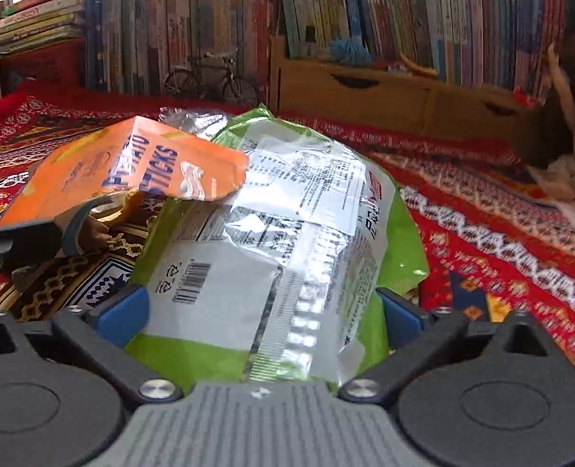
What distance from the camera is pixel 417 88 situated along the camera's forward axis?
487 mm

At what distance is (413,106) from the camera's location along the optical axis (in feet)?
1.64

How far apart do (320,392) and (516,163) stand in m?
0.52

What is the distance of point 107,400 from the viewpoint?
51 millimetres

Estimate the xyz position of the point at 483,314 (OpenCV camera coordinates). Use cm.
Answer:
(13.9, 5.9, 21.9)

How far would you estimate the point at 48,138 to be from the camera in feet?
1.43

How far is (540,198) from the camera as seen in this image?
35.9 centimetres

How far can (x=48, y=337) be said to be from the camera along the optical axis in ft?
0.24

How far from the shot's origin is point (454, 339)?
3.06 inches

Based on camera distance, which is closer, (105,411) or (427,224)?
(105,411)

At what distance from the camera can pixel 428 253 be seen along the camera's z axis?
0.27 metres

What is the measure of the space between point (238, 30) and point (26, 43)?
1.472 feet

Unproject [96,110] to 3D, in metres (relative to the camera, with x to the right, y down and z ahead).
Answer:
(-0.332, -0.212, 0.525)

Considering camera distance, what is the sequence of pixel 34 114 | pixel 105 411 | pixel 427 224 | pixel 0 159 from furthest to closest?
pixel 34 114
pixel 0 159
pixel 427 224
pixel 105 411

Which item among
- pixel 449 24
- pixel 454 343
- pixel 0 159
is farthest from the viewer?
pixel 449 24

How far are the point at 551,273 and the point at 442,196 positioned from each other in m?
0.15

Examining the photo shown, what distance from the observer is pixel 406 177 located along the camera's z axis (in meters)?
0.38

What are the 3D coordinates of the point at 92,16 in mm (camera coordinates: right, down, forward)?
(-347, -389, 477)

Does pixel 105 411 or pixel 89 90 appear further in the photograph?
pixel 89 90

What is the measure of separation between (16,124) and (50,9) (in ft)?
0.80

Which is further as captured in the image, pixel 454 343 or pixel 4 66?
pixel 4 66

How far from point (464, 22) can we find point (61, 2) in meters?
0.72

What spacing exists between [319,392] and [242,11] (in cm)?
58.7
